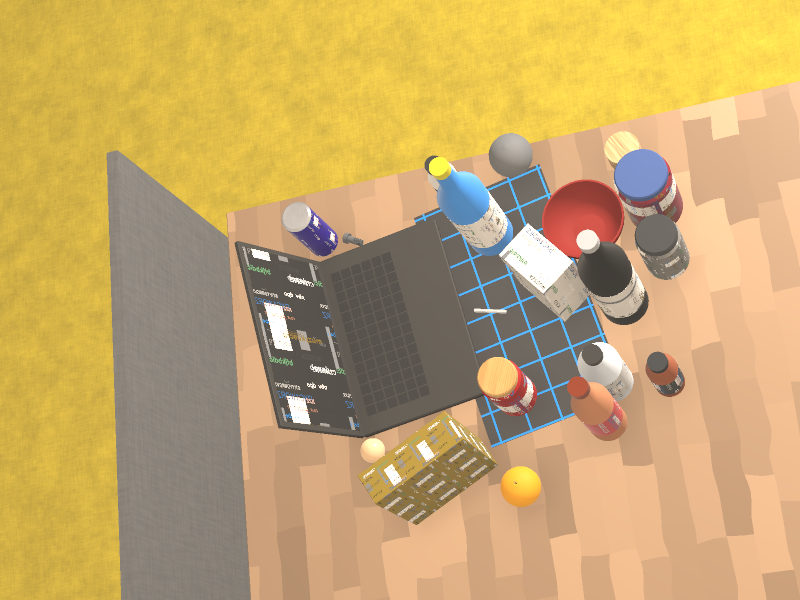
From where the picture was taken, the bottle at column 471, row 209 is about 7.4 ft away.
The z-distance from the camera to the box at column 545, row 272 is 7.3 ft.
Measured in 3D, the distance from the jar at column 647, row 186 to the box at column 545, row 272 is 0.7 ft.
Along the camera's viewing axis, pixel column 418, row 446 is 7.1 ft out.
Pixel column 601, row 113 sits 11.3 ft from the camera.
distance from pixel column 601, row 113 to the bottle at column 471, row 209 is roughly 4.2 ft
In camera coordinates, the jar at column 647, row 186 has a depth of 7.3 ft.
